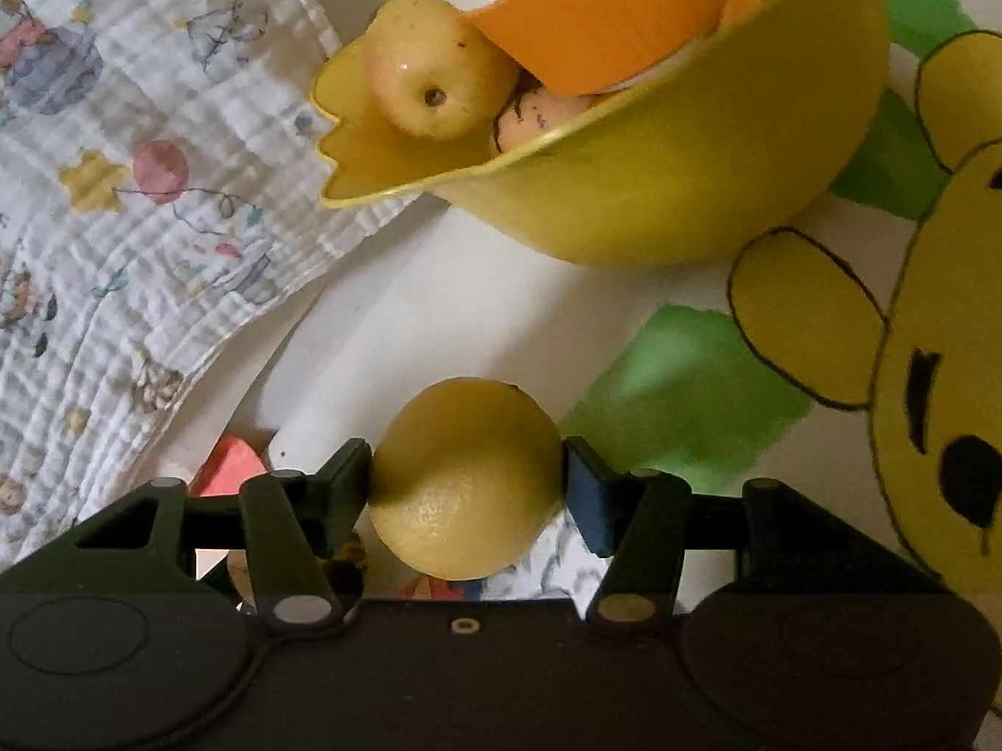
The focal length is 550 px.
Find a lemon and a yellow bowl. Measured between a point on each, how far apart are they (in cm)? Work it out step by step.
Lemon: at (465, 483), depth ≈ 11.7 cm
Yellow bowl: at (682, 167), depth ≈ 10.3 cm
Difference in the image plane ≈ 8.0 cm
Depth difference = 11.7 − 10.3 = 1.4 cm
Distance = √(difference in the image plane² + depth difference²) = √(8.0² + 1.4²) = 8.1 cm
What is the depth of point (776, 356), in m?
0.14
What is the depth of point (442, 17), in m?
0.16
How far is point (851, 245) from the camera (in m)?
0.14
